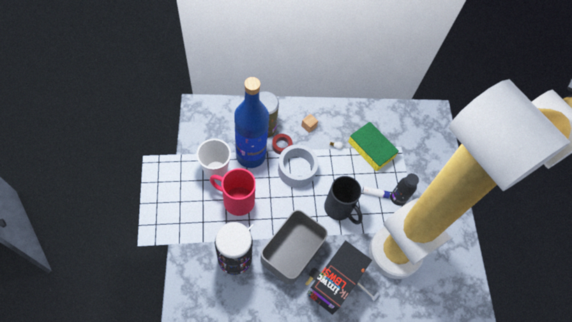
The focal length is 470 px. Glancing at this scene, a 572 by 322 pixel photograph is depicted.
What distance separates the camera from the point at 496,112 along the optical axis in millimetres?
543

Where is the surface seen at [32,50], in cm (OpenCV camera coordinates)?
(-117.0, -50.8, 217.7)

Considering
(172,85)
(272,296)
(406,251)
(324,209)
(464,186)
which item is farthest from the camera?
(172,85)

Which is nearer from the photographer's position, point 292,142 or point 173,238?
point 173,238

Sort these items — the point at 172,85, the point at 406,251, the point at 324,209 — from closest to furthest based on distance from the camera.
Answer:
the point at 406,251 < the point at 324,209 < the point at 172,85

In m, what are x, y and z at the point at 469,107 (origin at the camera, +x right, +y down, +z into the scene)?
(0.217, -0.064, 0.558)

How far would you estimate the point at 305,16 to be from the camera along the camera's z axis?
127.9 centimetres

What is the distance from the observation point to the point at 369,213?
3.745ft

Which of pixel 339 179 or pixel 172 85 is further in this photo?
pixel 172 85

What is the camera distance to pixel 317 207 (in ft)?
3.736

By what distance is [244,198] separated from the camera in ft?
3.360

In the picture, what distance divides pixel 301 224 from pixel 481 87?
1.564 m

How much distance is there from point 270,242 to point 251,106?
0.306 m

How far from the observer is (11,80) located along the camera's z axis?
2096 millimetres

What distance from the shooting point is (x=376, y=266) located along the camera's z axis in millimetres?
1069

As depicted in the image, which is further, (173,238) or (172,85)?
(172,85)

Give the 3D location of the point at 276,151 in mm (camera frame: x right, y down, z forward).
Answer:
(-23, -23, 1188)

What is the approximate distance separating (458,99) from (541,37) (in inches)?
26.12

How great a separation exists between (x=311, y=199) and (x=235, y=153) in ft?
0.712

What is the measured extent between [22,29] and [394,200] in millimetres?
1986

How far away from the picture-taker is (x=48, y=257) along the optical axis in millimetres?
1761

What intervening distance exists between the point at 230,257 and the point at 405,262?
0.391 metres

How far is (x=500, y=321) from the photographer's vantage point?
178.3cm
